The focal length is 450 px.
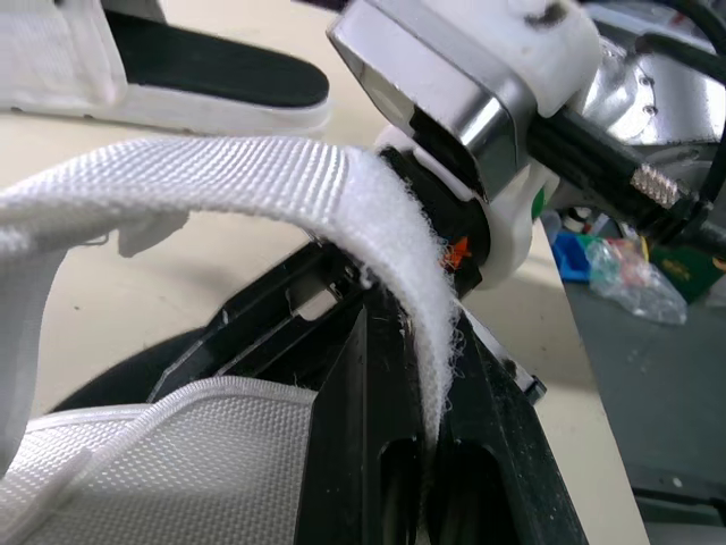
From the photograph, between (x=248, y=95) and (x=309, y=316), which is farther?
(x=248, y=95)

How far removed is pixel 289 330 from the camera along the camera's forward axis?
0.117 meters

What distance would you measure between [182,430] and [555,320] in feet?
0.640

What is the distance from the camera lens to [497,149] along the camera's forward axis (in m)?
0.074

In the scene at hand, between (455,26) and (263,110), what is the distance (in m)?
0.198

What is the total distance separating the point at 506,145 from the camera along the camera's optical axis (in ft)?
0.244

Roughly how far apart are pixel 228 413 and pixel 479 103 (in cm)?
7.8

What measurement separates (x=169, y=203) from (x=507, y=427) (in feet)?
0.175

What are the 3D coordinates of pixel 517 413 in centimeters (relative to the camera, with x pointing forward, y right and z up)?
(6.3, 2.2, -2.0)

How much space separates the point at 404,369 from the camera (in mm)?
64

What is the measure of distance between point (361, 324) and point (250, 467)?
39 mm

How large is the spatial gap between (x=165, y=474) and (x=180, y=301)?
0.101 meters

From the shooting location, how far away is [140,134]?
24.0cm

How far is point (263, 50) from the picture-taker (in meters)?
0.288

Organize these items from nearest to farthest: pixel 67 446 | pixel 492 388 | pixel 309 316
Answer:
pixel 492 388
pixel 67 446
pixel 309 316

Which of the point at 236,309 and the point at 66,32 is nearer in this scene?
the point at 236,309

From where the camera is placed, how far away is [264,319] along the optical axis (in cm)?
11.8

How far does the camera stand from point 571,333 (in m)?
0.227

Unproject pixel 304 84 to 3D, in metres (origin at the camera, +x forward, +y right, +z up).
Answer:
(0.270, -0.036, 0.115)

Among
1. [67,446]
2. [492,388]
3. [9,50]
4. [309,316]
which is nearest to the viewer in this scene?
[492,388]

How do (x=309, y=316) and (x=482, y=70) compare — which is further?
(x=309, y=316)

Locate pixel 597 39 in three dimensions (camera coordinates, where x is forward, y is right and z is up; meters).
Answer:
(0.066, 0.035, 0.035)

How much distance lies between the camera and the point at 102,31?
8.28 inches
